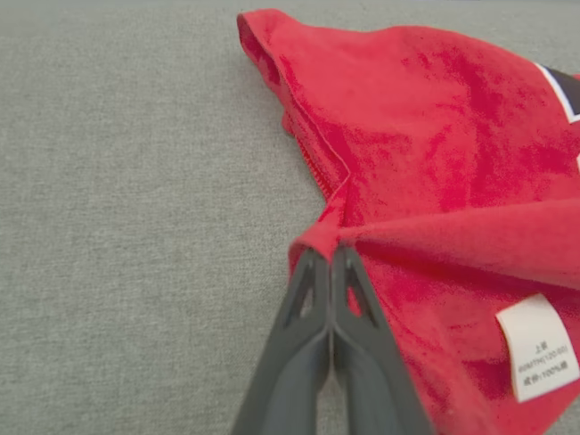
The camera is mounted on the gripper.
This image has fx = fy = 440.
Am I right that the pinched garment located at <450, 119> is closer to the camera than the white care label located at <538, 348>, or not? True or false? False.
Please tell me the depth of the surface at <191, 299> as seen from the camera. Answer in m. 0.184 metres.
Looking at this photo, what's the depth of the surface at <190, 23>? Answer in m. 0.302 metres.
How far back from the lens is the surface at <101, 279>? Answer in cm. 19.0 centimetres.
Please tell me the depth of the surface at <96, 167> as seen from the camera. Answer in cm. 22.5 centimetres.
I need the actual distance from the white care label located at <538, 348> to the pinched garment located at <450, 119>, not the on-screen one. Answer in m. 0.120 metres.
